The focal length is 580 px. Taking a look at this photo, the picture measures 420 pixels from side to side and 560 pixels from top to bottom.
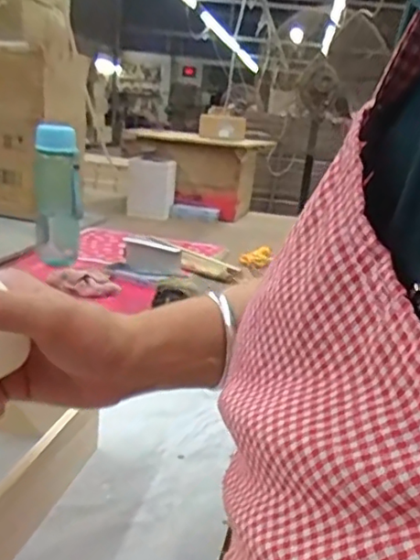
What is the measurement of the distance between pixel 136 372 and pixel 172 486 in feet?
0.453

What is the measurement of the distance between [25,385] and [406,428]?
27.0 centimetres

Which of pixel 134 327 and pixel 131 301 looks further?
pixel 131 301

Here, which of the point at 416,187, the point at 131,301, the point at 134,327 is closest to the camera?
the point at 416,187

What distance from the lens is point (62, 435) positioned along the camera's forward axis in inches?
15.43

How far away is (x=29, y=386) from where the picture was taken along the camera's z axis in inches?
13.95

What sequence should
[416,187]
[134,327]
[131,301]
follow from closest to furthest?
[416,187] < [134,327] < [131,301]

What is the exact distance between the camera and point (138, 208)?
161.7 centimetres

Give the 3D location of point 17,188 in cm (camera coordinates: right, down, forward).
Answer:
(-42.7, -19.3, 132.2)

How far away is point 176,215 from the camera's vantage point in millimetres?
1661

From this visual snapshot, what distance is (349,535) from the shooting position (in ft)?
0.446

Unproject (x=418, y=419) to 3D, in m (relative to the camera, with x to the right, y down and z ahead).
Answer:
(0.050, 0.034, 0.138)

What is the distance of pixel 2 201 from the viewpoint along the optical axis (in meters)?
1.317

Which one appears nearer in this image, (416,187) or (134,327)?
(416,187)

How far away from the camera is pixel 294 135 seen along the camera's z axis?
9.377 feet

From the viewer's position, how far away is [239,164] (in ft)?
5.335

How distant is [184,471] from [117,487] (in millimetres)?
59

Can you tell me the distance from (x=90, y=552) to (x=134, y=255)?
30.54 inches

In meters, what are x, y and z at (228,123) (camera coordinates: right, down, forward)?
(0.047, -0.420, 1.722)

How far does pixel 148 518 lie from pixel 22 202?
3.442 feet

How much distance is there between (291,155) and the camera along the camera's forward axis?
9.413 feet
